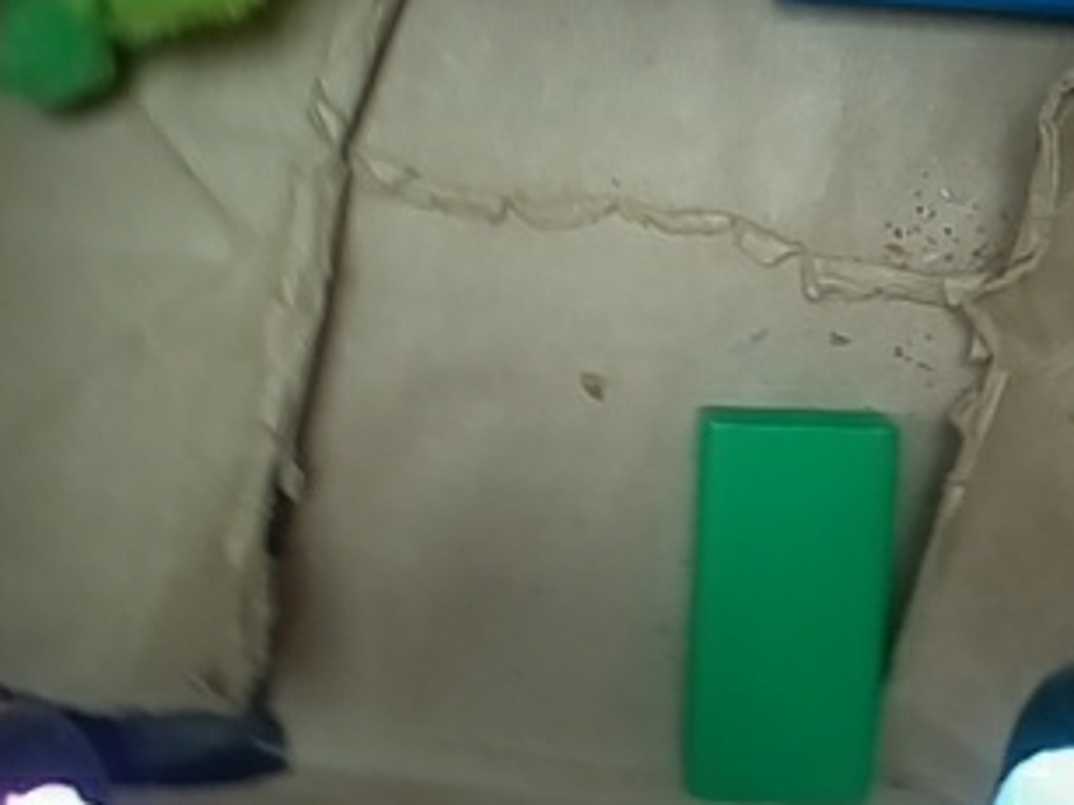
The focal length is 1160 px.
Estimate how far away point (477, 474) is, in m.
0.18
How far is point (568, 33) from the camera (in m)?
0.17
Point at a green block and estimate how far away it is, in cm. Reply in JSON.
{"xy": [795, 481], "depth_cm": 16.9}
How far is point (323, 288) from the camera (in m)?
0.18
